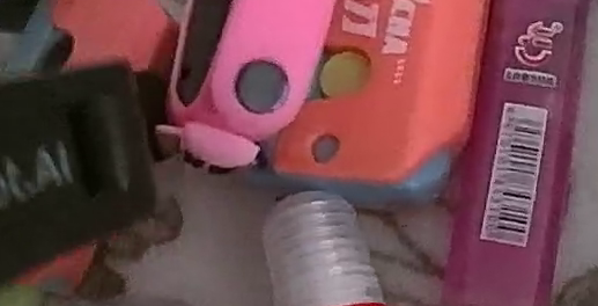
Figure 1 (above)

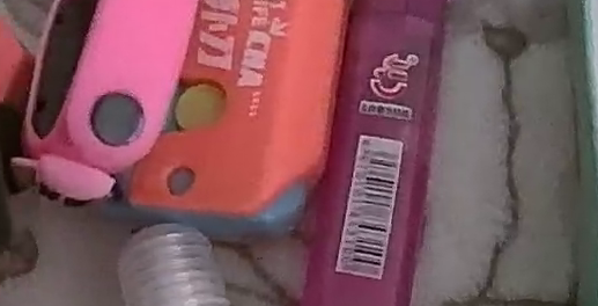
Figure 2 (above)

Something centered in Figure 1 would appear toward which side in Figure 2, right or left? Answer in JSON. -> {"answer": "left"}
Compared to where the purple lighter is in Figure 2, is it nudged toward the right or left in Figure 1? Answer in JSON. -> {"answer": "right"}
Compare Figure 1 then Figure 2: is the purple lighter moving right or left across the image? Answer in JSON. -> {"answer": "left"}
